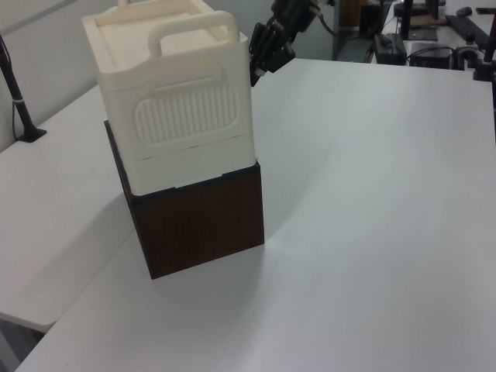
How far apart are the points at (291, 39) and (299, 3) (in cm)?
5.9
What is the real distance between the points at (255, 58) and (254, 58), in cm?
0.2
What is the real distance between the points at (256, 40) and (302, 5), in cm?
12.0
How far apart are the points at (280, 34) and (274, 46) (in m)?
0.023
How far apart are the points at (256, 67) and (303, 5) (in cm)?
13.1
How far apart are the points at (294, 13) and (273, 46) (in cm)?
6.7
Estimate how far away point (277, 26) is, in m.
0.831
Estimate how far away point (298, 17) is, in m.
0.798
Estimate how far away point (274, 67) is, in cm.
83.5
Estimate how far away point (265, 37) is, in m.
0.847
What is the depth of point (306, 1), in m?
0.787
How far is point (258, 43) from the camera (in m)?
0.852
